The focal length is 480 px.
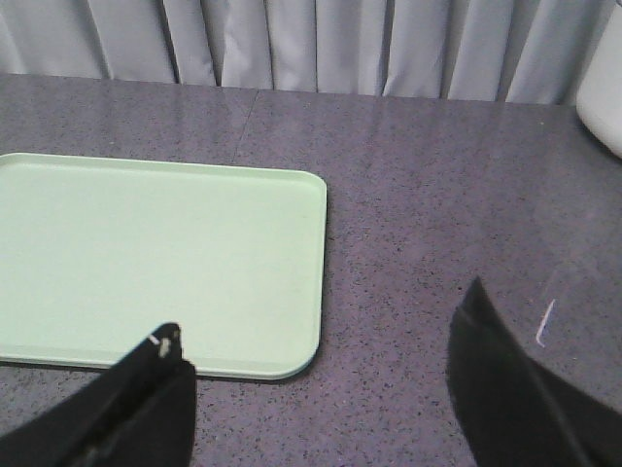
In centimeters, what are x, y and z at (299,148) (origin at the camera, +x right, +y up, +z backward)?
(-1.0, 9.1, -59.0)

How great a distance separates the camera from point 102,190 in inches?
19.73

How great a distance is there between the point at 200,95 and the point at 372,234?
0.374m

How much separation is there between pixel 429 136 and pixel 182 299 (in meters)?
0.390

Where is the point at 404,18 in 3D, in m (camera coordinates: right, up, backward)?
(0.129, 0.270, -0.641)

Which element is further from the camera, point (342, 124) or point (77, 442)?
point (342, 124)

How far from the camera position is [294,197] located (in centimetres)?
50.3

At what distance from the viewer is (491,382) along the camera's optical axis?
3.57 inches

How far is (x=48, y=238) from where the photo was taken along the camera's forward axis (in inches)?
17.32

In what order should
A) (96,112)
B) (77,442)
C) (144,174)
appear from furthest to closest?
(96,112)
(144,174)
(77,442)

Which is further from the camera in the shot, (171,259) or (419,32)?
(419,32)

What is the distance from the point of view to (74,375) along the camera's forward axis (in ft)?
1.095

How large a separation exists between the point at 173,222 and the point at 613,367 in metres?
0.385

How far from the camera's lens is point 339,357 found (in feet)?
1.152

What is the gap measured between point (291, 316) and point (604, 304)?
26.2 cm

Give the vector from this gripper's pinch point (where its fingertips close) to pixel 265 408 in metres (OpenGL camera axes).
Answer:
(-0.031, -0.091, -0.202)

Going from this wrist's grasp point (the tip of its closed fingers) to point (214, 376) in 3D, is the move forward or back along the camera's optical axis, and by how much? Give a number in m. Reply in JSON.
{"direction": "forward", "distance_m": 0.217}

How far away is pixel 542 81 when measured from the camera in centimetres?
68.9

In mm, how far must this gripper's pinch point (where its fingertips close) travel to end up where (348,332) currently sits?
260

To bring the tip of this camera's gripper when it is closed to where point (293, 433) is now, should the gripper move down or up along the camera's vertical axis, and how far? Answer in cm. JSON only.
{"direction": "down", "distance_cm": 10.2}

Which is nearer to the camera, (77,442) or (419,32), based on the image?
(77,442)

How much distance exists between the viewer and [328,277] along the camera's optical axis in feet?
1.360

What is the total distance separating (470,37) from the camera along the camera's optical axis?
65.5cm

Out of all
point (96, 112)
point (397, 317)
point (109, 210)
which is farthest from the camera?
point (96, 112)

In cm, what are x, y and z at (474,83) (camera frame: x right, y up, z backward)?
(24.1, 20.1, -69.6)

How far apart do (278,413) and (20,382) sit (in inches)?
6.95

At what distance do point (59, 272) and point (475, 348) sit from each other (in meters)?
0.393
